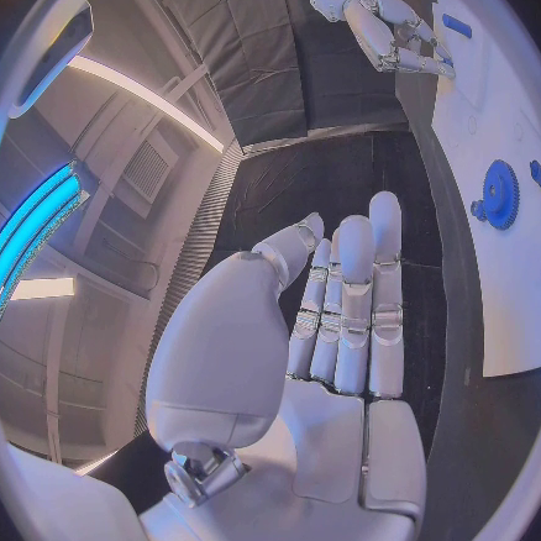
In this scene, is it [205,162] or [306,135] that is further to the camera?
[205,162]

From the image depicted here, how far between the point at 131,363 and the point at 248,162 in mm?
1736

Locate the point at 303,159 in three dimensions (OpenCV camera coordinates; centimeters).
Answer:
(21.8, -60.6, 104.4)

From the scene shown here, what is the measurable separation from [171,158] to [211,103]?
1.210 metres

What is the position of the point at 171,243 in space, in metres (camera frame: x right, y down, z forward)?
(-0.921, -0.205, 1.400)

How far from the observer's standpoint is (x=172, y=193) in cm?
157.6

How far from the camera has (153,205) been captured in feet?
4.900

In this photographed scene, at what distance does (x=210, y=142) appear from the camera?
4.793ft

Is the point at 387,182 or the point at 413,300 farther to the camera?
the point at 387,182

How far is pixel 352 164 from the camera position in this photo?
33.77 inches

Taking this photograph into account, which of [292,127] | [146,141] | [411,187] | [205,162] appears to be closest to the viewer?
[411,187]

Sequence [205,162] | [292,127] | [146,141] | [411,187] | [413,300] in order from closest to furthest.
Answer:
[413,300], [411,187], [292,127], [146,141], [205,162]

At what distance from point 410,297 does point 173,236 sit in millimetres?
1764

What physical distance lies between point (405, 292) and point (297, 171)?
0.849 metres

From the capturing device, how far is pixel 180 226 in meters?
1.452

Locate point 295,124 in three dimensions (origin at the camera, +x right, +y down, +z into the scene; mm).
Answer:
(175, -851, 1042)

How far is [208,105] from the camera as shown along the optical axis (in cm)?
204.0

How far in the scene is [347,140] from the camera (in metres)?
0.945

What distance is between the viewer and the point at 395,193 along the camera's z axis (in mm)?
695

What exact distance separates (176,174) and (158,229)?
571 millimetres

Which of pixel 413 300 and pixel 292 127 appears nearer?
pixel 413 300

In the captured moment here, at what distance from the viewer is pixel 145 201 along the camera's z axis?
1.413 meters

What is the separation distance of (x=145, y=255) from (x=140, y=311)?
0.452 meters
